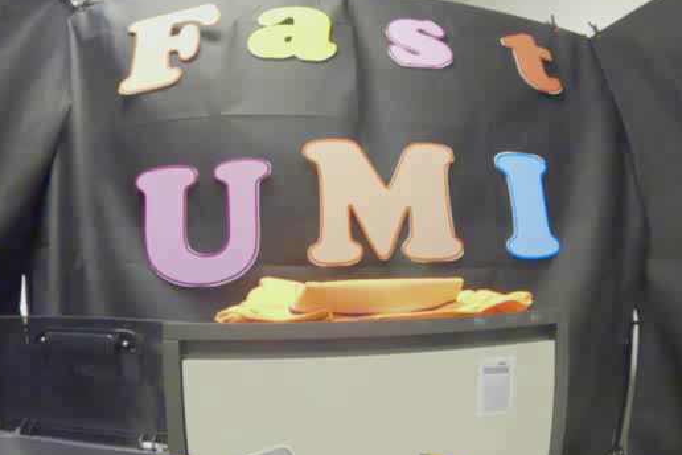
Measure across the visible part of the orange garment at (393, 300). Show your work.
Actual size ≈ 28.6 cm
Endpoints: (245, 300), (531, 300)
Apparent size = 531 − 245 = 286 px
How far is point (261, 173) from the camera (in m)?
0.86
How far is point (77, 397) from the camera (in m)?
0.59
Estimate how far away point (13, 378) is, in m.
0.58
